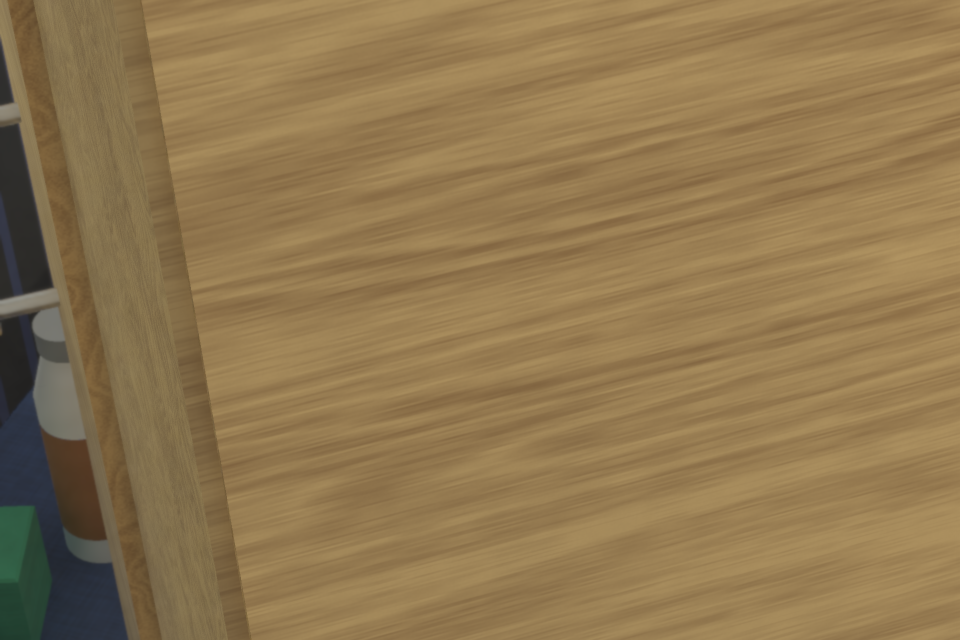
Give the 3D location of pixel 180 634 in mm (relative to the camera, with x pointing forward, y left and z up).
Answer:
(942, 103, -109)

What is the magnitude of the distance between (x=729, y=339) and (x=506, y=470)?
0.07 m

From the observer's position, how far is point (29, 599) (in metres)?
1.27

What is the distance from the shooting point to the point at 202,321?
0.67 m

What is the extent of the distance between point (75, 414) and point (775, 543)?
0.56 metres

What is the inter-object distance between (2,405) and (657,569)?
888mm

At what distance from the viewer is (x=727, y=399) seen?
0.74 metres

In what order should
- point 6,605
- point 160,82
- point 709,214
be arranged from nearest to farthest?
point 160,82, point 709,214, point 6,605

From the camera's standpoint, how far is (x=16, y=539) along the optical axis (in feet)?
4.17

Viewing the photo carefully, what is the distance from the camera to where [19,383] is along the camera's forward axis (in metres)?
1.61

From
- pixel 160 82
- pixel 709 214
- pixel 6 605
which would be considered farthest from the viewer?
pixel 6 605

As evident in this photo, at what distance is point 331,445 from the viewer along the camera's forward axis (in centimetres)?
70.8

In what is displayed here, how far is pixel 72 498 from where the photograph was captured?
4.291 ft

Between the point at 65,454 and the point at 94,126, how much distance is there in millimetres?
550

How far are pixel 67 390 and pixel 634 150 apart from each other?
636 millimetres

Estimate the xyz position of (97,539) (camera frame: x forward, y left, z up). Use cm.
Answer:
(132.2, 18.5, -10.6)

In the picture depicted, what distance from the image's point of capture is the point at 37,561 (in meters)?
1.29

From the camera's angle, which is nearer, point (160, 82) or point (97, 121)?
point (160, 82)

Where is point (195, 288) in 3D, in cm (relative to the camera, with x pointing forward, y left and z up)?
(66.5, 6.9, 0.8)

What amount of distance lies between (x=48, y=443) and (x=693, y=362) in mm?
623

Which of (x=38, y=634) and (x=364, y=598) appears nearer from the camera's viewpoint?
(x=364, y=598)

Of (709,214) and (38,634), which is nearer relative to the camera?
(709,214)

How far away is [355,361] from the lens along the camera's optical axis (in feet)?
2.27
